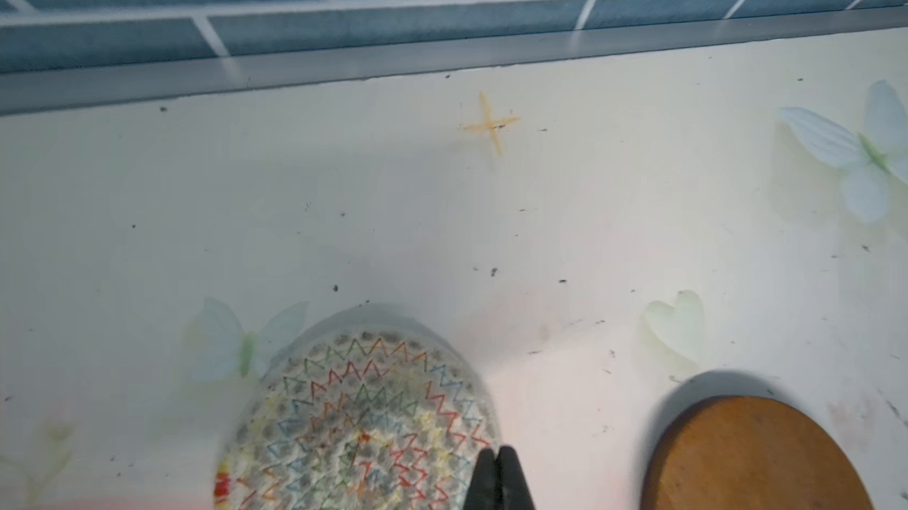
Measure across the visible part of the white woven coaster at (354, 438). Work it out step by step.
Physical size ≈ 10.0 cm
Opposite edges: (233, 435), (498, 435)
Apparent size = 498 − 233 = 265 px
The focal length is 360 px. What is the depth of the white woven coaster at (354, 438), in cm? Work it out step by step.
Distance from the camera = focal length × physical size / apparent size = 360 × 10.0 / 265 = 13.6 cm
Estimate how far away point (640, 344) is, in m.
0.174
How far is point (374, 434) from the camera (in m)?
0.142
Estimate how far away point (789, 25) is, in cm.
27.5
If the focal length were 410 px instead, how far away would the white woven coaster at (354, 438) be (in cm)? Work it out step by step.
Distance from the camera = focal length × physical size / apparent size = 410 × 10.0 / 265 = 15.5 cm
